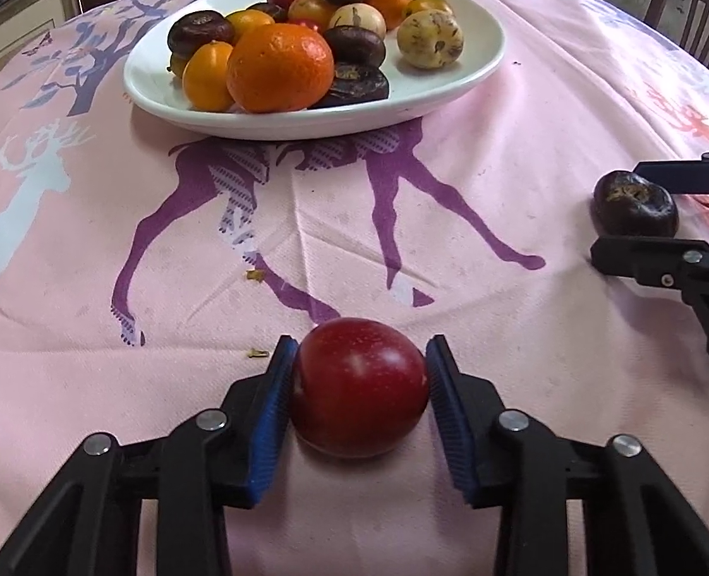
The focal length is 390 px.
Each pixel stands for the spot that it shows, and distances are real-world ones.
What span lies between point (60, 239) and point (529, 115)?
0.273m

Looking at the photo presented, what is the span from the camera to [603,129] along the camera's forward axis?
0.196m

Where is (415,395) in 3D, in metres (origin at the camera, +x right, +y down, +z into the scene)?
(0.016, 0.029, 0.101)

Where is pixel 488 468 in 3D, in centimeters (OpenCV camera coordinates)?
(2.6, 3.6, 6.8)

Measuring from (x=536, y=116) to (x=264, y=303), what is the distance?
18.9 centimetres

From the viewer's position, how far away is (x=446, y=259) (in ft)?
0.492

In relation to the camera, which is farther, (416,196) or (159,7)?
(159,7)

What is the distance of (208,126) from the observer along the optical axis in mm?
154

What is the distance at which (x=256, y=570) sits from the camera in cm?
9.0

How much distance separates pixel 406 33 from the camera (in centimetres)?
19.2

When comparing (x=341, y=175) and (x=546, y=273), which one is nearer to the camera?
(x=546, y=273)

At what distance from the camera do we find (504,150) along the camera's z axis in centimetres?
18.3

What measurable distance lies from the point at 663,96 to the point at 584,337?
275 mm

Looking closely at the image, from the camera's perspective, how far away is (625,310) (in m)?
0.131

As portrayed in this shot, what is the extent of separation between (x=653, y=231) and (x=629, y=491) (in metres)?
0.133

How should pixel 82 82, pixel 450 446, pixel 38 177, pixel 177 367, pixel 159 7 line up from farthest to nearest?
pixel 159 7 → pixel 82 82 → pixel 38 177 → pixel 177 367 → pixel 450 446

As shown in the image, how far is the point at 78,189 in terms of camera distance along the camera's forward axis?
0.577 feet
